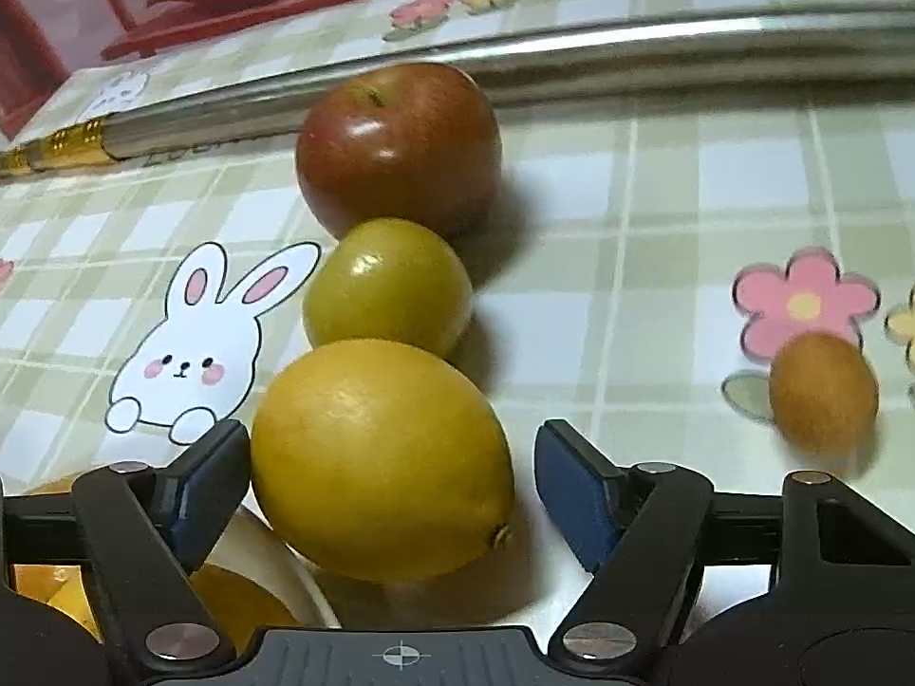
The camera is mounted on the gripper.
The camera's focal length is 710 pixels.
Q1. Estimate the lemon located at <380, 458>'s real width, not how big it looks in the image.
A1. 4.8 cm.

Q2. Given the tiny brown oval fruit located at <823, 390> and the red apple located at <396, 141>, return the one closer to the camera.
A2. The tiny brown oval fruit.

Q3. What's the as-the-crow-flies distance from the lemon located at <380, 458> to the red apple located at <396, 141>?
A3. 11.4 cm.

